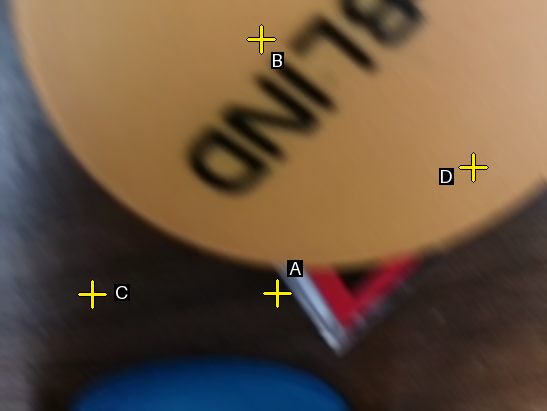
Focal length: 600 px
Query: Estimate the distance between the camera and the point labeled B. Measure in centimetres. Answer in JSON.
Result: {"estimate_cm": 3.9}
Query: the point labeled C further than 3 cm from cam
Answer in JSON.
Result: {"estimate": true}
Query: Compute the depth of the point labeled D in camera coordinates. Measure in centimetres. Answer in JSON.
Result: {"estimate_cm": 4.7}
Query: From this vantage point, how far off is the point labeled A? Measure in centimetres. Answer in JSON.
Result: {"estimate_cm": 7.4}
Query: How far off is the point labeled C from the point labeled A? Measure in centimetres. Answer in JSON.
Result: {"estimate_cm": 2.3}
